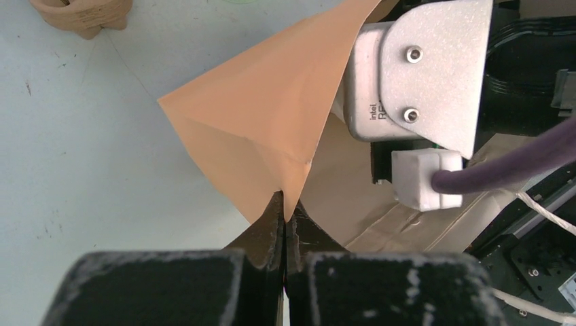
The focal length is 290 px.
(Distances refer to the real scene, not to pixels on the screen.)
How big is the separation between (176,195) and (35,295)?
167mm

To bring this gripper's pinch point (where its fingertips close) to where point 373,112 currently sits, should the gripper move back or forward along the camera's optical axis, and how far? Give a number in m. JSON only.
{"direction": "back", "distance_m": 0.045}

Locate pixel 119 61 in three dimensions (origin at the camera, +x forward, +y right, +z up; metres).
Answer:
(0.389, -0.229, 0.138)

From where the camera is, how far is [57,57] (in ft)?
1.237

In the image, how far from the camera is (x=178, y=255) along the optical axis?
34mm

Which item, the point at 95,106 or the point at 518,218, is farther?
the point at 518,218

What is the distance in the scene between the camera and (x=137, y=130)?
36.6 centimetres

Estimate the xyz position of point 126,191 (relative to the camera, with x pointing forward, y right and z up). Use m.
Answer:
(0.342, -0.192, -0.032)

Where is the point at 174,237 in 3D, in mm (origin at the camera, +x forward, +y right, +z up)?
(336, -133, -85)

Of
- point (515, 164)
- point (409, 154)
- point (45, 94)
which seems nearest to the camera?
point (515, 164)

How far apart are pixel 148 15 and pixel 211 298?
0.490 meters

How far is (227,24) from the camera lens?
43.4 centimetres

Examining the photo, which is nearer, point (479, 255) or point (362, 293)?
point (362, 293)

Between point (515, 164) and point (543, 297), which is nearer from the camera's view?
point (515, 164)

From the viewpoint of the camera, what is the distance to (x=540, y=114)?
0.135m

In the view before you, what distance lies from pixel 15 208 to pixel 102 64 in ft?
0.656

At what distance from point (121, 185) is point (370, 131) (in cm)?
33.1

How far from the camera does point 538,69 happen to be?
5.12 inches

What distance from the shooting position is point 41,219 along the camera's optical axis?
320 millimetres

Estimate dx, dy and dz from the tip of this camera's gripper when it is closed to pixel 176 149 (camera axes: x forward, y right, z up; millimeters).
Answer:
(217, -140, 37)

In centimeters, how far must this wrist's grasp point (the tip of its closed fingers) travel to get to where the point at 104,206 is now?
28.3

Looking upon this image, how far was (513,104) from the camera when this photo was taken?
0.458 ft

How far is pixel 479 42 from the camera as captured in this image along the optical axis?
0.091 m

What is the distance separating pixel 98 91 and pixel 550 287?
644 millimetres

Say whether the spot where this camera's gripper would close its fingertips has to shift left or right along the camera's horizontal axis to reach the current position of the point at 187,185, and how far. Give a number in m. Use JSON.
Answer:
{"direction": "left", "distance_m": 0.123}

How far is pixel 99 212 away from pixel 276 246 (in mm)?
329

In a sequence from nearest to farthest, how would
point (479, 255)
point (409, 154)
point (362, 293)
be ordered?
point (362, 293) < point (409, 154) < point (479, 255)
